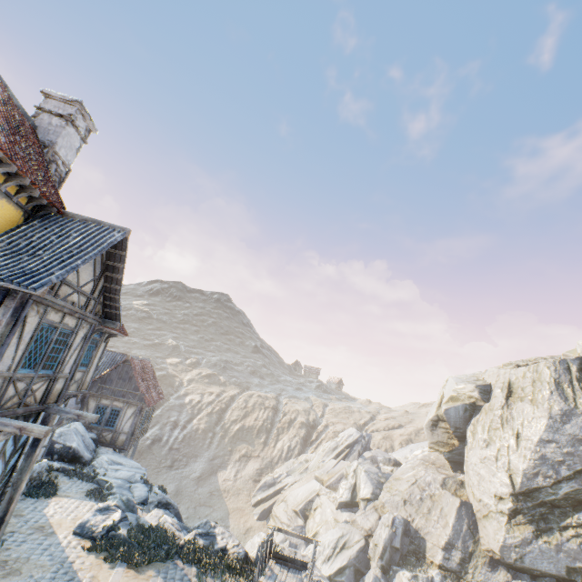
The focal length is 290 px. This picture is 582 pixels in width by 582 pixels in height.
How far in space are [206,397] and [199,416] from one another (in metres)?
7.45

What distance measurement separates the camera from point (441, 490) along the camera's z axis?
2625cm

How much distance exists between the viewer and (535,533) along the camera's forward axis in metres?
18.6

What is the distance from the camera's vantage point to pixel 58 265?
7645 mm

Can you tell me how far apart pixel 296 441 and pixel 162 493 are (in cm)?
3818

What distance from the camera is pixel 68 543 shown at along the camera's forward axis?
9.55 meters

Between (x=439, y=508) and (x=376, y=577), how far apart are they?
7540mm

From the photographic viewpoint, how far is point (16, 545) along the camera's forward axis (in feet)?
29.3

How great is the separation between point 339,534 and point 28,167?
33.4 meters

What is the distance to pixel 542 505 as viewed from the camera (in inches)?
747

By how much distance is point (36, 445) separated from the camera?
342 inches

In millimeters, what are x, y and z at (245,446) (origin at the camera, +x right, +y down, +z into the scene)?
(-7212, 24842, 46625)

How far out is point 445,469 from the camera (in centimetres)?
2852

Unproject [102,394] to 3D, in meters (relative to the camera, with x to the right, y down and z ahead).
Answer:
(-13.15, 7.19, 20.28)

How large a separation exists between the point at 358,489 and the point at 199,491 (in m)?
19.7

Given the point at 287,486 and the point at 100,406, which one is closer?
the point at 100,406

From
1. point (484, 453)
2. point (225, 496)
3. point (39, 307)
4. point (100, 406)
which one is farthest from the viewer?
point (225, 496)

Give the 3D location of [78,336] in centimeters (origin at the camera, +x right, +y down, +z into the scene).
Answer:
(-715, 152, 980)

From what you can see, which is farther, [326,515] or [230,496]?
[230,496]

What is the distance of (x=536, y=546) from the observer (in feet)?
59.9

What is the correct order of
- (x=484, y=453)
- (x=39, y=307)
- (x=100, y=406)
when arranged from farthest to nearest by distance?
(x=484, y=453), (x=100, y=406), (x=39, y=307)

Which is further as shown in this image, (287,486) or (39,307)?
(287,486)

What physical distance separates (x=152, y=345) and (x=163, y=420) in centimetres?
3424
